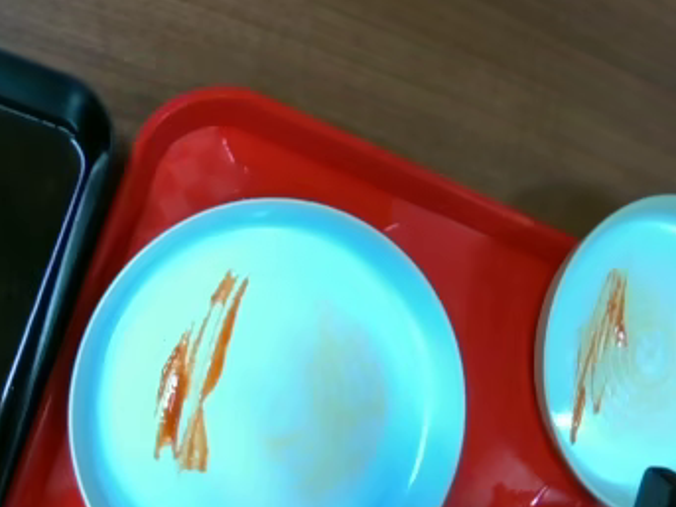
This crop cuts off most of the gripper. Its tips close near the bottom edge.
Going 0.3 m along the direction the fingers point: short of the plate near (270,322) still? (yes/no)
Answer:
no
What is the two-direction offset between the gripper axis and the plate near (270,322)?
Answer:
left: 0.021 m and down: 0.080 m
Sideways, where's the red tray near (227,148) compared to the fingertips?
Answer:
left: 0.043 m
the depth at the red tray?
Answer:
~0.311 m
